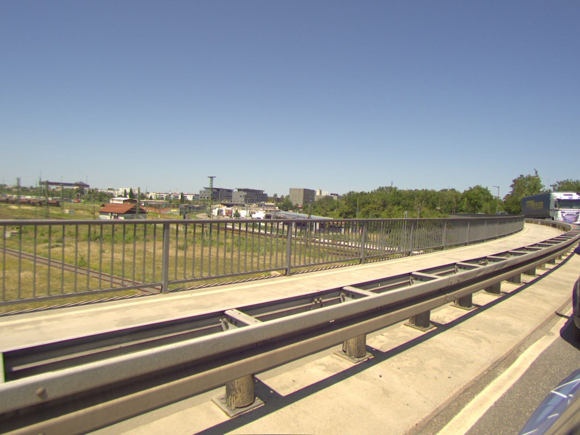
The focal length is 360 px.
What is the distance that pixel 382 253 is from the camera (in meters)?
8.69

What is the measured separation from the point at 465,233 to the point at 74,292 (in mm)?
34640

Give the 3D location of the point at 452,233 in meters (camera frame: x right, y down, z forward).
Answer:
(5.27, 0.49, 11.99)

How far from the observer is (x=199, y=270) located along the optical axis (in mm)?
47600

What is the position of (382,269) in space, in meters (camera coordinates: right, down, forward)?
(1.88, 1.03, 7.44)

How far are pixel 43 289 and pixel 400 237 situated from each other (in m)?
37.1

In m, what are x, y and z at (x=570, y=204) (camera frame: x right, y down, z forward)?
(32.89, -1.48, 43.90)

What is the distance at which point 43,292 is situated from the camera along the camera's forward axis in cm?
3336

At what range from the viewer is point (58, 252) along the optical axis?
56143mm

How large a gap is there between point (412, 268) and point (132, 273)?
42641mm

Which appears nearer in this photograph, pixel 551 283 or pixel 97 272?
pixel 551 283

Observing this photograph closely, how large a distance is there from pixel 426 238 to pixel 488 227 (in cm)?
624

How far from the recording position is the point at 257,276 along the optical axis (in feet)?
150

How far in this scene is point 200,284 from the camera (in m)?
39.4

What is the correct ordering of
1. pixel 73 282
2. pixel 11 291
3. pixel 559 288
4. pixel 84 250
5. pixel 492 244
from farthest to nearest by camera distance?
pixel 84 250
pixel 73 282
pixel 11 291
pixel 492 244
pixel 559 288

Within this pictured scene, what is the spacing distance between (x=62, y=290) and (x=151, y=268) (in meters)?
13.2

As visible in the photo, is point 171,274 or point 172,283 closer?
point 172,283

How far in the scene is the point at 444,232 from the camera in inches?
453

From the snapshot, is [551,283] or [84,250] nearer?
[551,283]

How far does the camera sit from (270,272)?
149 feet

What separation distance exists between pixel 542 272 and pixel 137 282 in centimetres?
4070

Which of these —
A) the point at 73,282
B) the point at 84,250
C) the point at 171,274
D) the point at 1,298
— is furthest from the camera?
the point at 84,250

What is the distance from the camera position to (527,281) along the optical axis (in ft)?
23.4
